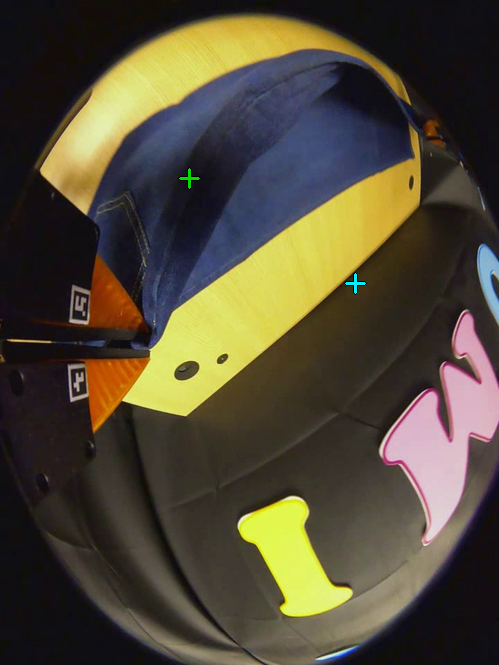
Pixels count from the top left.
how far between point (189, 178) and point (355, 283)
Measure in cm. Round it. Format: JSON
{"answer_cm": 44}
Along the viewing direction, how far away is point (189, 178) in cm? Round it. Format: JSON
{"answer_cm": 14}
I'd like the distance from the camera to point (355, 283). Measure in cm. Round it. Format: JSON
{"answer_cm": 43}
